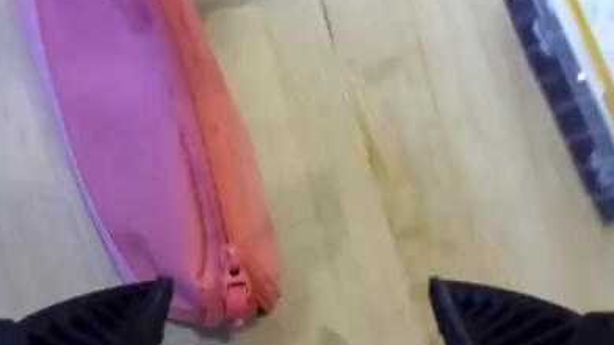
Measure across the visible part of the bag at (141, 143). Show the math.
Real size ≈ 8.0 cm
Endpoints: (76, 166), (236, 111)
Size in pixels = √((236 - 76)² + (166 - 111)²) = 169 px
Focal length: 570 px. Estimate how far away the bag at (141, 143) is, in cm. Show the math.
Distance = focal length · real size / size in pixels = 570 · 8.0 / 169 = 27.0 cm
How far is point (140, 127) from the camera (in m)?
0.26
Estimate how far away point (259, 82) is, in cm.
34.8
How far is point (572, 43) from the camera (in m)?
0.40
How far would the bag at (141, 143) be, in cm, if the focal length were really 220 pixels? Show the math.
Distance = focal length · real size / size in pixels = 220 · 8.0 / 169 = 10.4 cm
